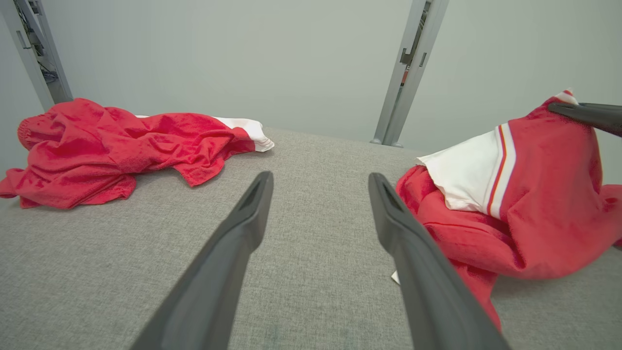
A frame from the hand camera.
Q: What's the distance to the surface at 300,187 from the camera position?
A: 27.8 centimetres
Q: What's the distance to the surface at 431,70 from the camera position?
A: 62.4 centimetres
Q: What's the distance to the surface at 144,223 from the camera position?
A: 21.4 centimetres
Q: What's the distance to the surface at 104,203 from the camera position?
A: 22.9 centimetres
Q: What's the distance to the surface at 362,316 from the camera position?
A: 16.9 centimetres
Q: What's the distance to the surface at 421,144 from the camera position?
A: 74.2 centimetres
